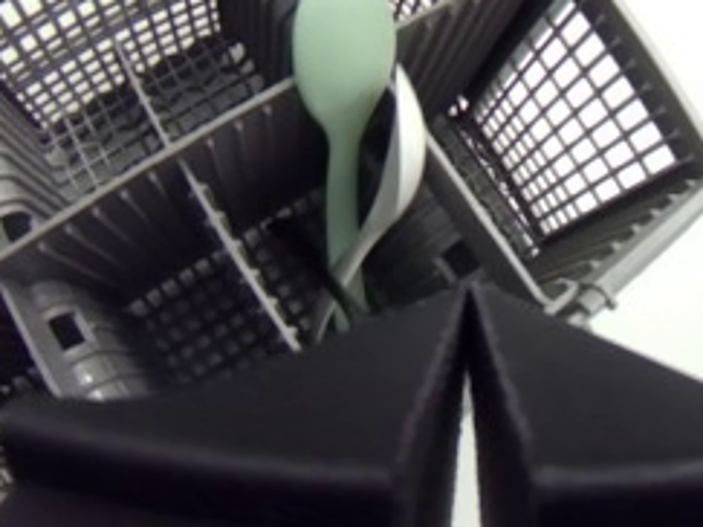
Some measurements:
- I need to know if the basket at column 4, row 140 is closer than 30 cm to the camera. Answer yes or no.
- yes
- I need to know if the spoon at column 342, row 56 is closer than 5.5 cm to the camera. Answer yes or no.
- no
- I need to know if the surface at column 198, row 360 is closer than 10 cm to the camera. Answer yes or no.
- no
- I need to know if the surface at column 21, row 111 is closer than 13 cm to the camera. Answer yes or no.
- no
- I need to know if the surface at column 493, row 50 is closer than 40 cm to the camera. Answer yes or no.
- yes
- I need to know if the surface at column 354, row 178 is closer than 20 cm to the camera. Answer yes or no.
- yes
